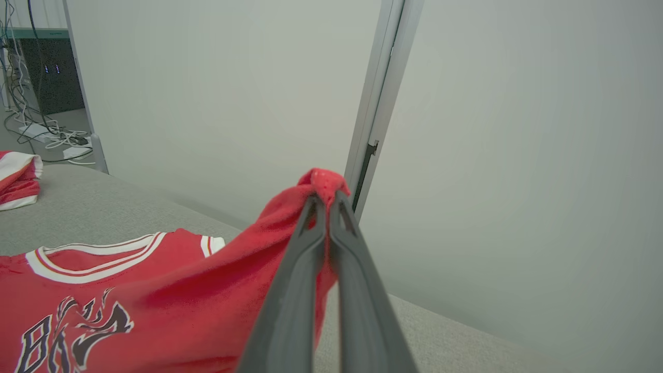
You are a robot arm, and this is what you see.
How far off is the spot at pixel (56,108) from whoever took this picture?
Answer: 153.0 centimeters.
Which has the larger distance to the camera, the spot at pixel (65,286) or the spot at pixel (425,137)?
Answer: The spot at pixel (425,137).
If I'm looking through this camera, how far away is the spot at pixel (100,108)?
Answer: 84.2 centimeters.
How far from the camera would you say the spot at pixel (422,142) is?
Answer: 50.0 centimeters.
How far do you reckon the spot at pixel (425,137) is from the spot at pixel (422,142)?
Answer: 1.2 centimeters.
